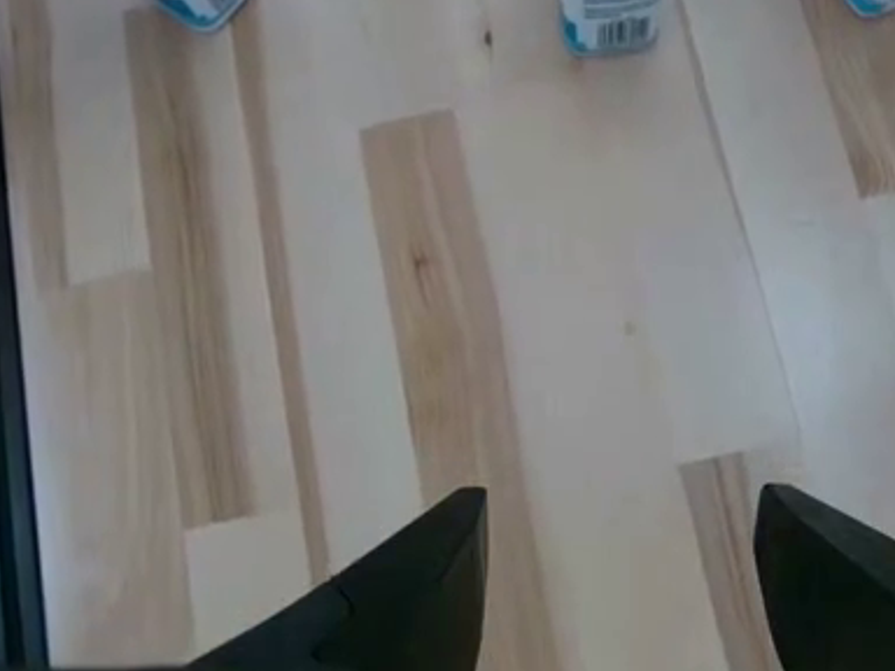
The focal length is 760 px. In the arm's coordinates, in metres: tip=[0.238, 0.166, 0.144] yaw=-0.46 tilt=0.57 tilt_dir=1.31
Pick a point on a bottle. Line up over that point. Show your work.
Bottle: at (616, 10)
Spot straight below the gripper: (641, 536)
Offset right in the image ≈ -0.005 m
Offset up in the image ≈ 0.179 m
Image right, in the arm's axes = (cos(yaw), sin(yaw)) = (cos(-0.46), sin(-0.46)) = (0.896, -0.444)
Image up, in the arm's axes = (-sin(yaw), cos(yaw)) = (0.444, 0.896)
Move = offset right × image right + offset up × image up = -0.005 × (0.896, -0.444) + 0.179 × (0.444, 0.896) = (0.075, 0.163) m
Target = tip + move = (0.238, 0.166) + (0.075, 0.163) = (0.313, 0.329) m
Distance to move = √(0.075² + 0.163²) = 0.179 m
Lined up to begin with (within 0.02 m)? 0.179 ≥ 0.02, so no
